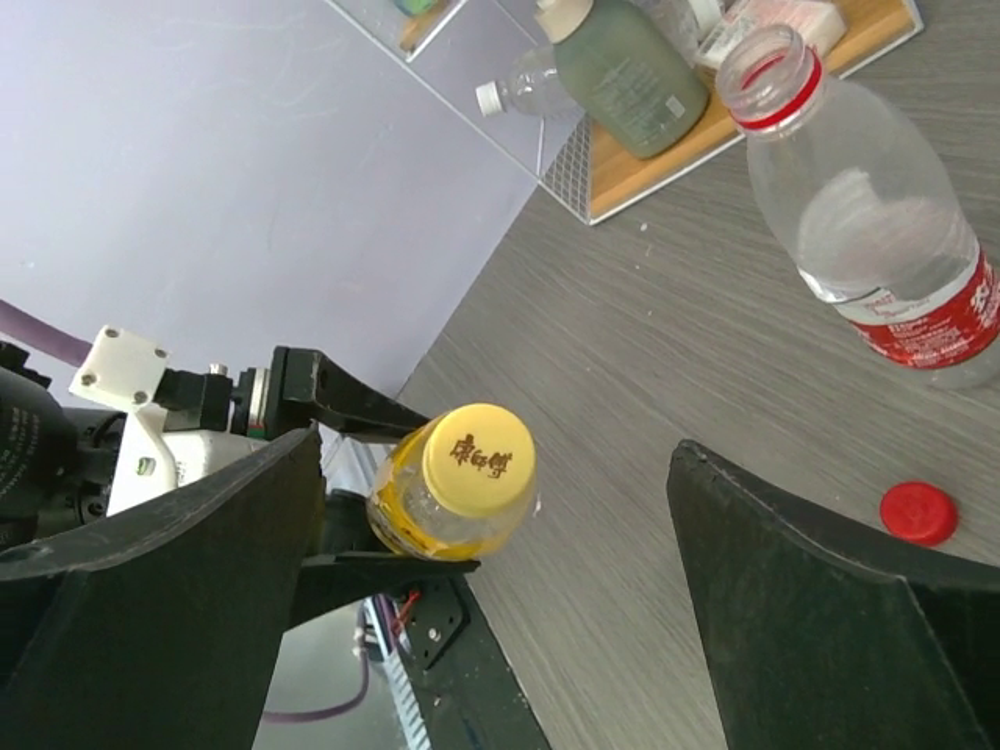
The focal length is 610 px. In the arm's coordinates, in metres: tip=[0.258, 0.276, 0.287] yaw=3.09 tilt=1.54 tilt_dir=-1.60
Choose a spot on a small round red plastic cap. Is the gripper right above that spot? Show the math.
Small round red plastic cap: pixel (917, 511)
Spot straight below the gripper: (888, 646)
Gap right in the image: about 0.038 m
Gap up in the image: about 0.054 m
Image right, in the arm's axes = (cos(yaw), sin(yaw)) = (cos(3.09), sin(3.09)) = (-0.999, 0.052)
Image up, in the arm's axes = (-sin(yaw), cos(yaw)) = (-0.052, -0.999)
Move = gap right * image right + gap up * image up = 0.038 * (-0.999, 0.052) + 0.054 * (-0.052, -0.999) = (-0.041, -0.052) m
New position = tip + move = (0.258, 0.276) + (-0.041, -0.052) = (0.217, 0.224) m
Length of the move = sqrt((-0.041)^2 + (-0.052)^2) = 0.066 m
Lined up (within 0.02 m)? 0.066 >= 0.02, so no
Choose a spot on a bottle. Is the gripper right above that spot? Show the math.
Bottle: pixel (852, 188)
Spot straight below the gripper: (888, 646)
Gap right in the image: about 0.088 m, ignoring height (the point only appears left of the landing spot because of the viewpoint)
Gap up in the image: about 0.110 m
Image right, in the arm's axes = (cos(yaw), sin(yaw)) = (cos(3.09), sin(3.09)) = (-0.999, 0.052)
Image up, in the arm's axes = (-sin(yaw), cos(yaw)) = (-0.052, -0.999)
Move = gap right * image right + gap up * image up = 0.088 * (-0.999, 0.052) + 0.110 * (-0.052, -0.999) = (-0.094, -0.105) m
New position = tip + move = (0.258, 0.276) + (-0.094, -0.105) = (0.164, 0.171) m
Length of the move = sqrt((-0.094)^2 + (-0.105)^2) = 0.141 m
Lined up (within 0.02 m)? 0.141 >= 0.02, so no
